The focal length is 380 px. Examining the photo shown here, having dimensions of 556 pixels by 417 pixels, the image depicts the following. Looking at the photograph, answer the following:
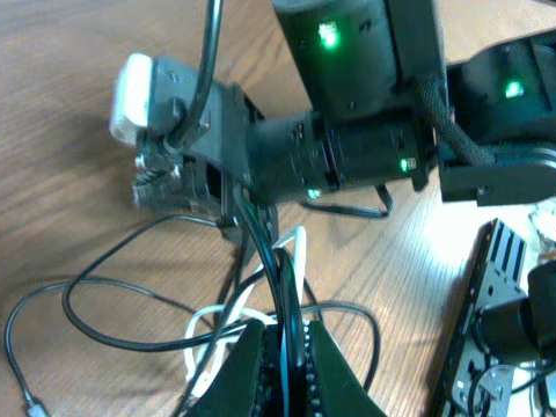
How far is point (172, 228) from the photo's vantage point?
0.36 meters

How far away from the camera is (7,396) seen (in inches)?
10.15

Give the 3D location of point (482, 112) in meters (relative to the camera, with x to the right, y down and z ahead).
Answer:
(0.099, -0.046, 0.178)

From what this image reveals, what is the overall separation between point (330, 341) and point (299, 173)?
0.489 ft

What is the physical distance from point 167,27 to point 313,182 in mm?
387

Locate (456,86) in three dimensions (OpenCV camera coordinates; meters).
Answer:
(0.096, -0.066, 0.199)

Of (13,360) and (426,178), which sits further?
(13,360)

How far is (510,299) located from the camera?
465mm

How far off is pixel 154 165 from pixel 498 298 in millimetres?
446

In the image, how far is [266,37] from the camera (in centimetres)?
57.0

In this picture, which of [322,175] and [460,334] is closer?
[322,175]

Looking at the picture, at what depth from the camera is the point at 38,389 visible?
0.27 metres

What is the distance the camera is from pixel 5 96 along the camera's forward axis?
360 mm

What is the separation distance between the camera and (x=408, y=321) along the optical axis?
0.42 meters

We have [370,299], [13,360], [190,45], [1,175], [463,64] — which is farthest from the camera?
[190,45]

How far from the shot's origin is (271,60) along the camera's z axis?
0.55m

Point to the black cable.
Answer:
(276, 278)

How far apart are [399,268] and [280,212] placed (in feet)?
0.53
